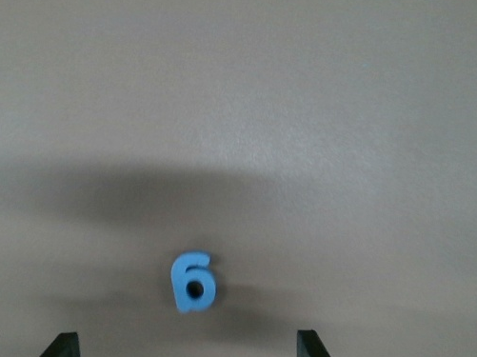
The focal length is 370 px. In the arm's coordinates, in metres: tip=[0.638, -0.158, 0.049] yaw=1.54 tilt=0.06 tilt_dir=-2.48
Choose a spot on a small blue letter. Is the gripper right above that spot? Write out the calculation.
Small blue letter: at (193, 279)
Where the gripper would land: (196, 302)
Error right in the image ~ -0.001 m
Error up in the image ~ 0.014 m
Image right, in the arm's axes = (cos(yaw), sin(yaw)) = (cos(1.54), sin(1.54)) = (0.031, 1.000)
Image up, in the arm's axes = (-sin(yaw), cos(yaw)) = (-1.000, 0.031)
Move = error right * image right + error up * image up = -0.001 * (0.031, 1.000) + 0.014 * (-1.000, 0.031) = (-0.014, -0.001) m
Goal = tip + move = (0.638, -0.158) + (-0.014, -0.001) = (0.624, -0.159) m
Length of the move = sqrt((-0.014)**2 + (-0.001)**2) = 0.014 m
Lined up (within 0.02 m)? 0.014 < 0.02, so yes
